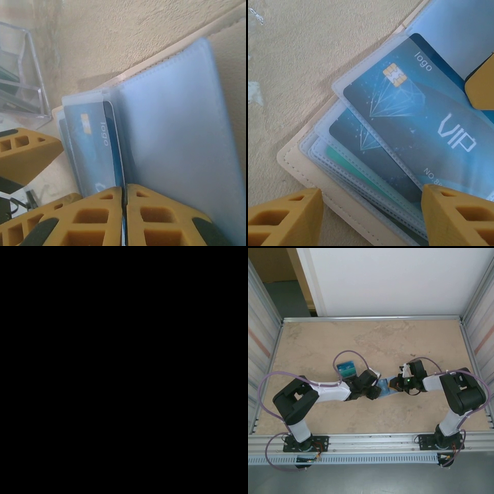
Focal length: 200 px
Relative to where the hand is now, is the blue credit card seen at [95, 148] left or right?
left

The stand seen at [2, 76] is how far from the camera?
~189 mm

Is the stand seen at [2, 76] sitting left or right of the fingertips?
left

How much further along its pointing direction must the tool tip go to reach the level of the blue credit card seen at [95, 148]?
~17 mm

In the image seen by the wrist camera, must the arm shift upward or downward to aim at the blue credit card seen at [95, 148]?
up

